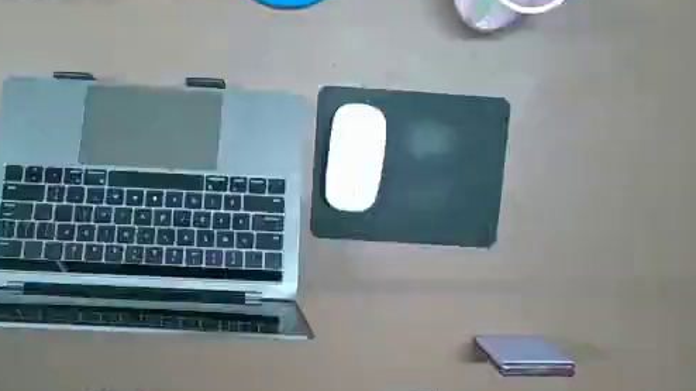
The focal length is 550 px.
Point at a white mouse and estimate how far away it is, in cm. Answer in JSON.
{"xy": [359, 124], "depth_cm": 56.6}
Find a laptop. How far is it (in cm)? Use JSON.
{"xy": [144, 209], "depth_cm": 52.9}
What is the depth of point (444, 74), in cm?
58.5
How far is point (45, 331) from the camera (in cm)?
61.3
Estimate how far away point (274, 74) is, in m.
0.580
